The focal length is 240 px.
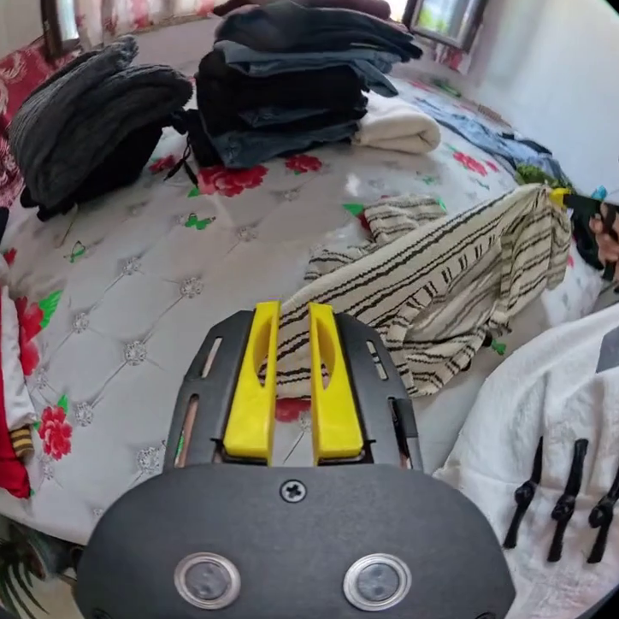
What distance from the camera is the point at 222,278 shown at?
0.334 meters

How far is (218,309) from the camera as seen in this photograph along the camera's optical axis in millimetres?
312

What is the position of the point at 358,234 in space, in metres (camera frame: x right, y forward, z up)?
(0.085, 0.397, 0.128)

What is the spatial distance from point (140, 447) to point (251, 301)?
0.797ft

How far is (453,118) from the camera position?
2.779ft

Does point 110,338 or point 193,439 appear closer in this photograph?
point 193,439

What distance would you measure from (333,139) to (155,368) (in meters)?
0.599

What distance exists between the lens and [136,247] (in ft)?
1.119

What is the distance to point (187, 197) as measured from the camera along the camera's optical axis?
0.403 m

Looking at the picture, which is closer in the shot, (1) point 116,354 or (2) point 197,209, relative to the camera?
(1) point 116,354

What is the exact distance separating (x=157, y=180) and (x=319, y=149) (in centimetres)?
39.2

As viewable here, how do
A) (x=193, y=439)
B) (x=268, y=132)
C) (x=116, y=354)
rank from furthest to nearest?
1. (x=268, y=132)
2. (x=116, y=354)
3. (x=193, y=439)

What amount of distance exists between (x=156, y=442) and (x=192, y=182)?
0.471 meters

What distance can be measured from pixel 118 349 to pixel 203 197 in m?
0.310

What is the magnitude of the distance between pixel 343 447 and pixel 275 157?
0.578 metres

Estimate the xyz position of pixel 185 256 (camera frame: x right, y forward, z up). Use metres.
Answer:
(-0.196, 0.344, 0.084)

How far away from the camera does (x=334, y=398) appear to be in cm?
7.6

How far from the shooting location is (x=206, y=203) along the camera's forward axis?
398mm

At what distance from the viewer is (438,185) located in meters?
0.516

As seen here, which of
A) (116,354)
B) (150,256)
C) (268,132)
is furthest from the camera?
(268,132)

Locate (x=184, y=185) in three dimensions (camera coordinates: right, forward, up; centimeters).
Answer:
(-25.8, 41.8, 25.6)

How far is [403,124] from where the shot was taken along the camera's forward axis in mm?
483

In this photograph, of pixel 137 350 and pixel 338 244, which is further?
pixel 338 244
